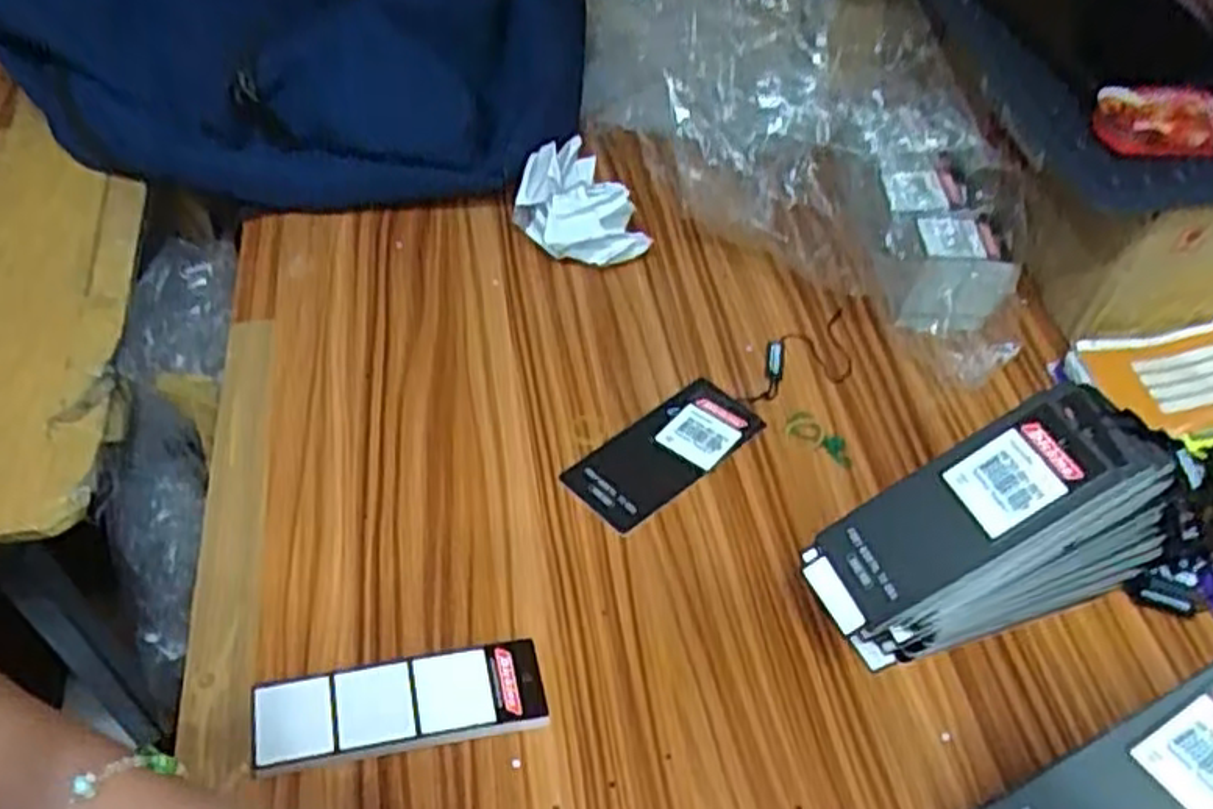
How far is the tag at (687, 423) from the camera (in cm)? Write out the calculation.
Opposite edges: (571, 493), (787, 337)
True span ≈ 14.3 cm
Span in pixels = √((787 - 571)² + (493 - 337)²) = 266 px
Focal length ≈ 950 px
Distance from the camera = focal length × true span / span in pixels = 950 × 14.3 / 266 = 51.1 cm
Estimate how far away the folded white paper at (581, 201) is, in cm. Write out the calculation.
Opposite edges: (534, 152), (634, 260)
True span ≈ 8.8 cm
Span in pixels = √((634 - 534)² + (260 - 152)²) = 147 px
Distance from the camera = focal length × true span / span in pixels = 950 × 8.8 / 147 = 56.9 cm
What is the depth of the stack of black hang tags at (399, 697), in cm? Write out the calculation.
Opposite edges: (250, 731), (542, 680)
True span ≈ 12.3 cm
Span in pixels = √((542 - 250)² + (731 - 680)²) = 296 px
Distance from the camera = focal length × true span / span in pixels = 950 × 12.3 / 296 = 39.5 cm
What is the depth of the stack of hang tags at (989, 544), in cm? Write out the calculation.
Opposite edges: (842, 638), (1164, 434)
True span ≈ 16.1 cm
Span in pixels = √((1164 - 842)² + (638 - 434)²) = 381 px
Distance from the camera = focal length × true span / span in pixels = 950 × 16.1 / 381 = 40.1 cm
